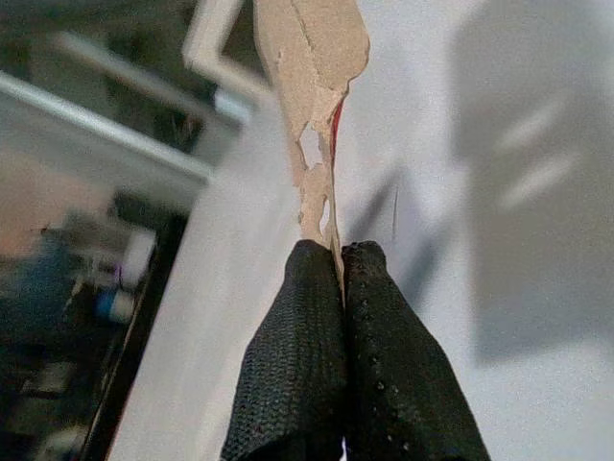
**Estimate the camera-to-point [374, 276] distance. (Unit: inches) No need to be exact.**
3

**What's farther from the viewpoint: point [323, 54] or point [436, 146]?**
point [436, 146]

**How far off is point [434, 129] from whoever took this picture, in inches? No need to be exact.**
8

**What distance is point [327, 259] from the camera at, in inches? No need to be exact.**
3

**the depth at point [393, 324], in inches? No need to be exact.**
3

